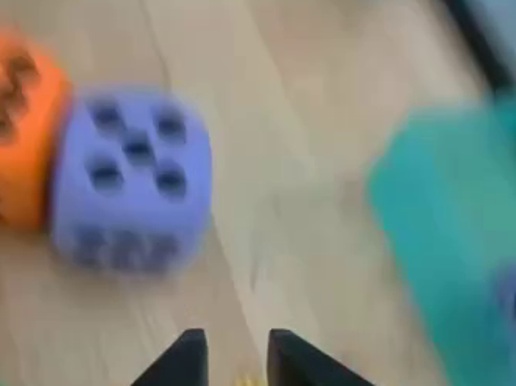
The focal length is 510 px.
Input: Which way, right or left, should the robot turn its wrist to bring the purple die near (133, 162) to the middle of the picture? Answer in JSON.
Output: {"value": "left"}
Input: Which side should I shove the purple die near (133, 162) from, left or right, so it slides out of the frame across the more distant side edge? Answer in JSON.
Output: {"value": "left"}
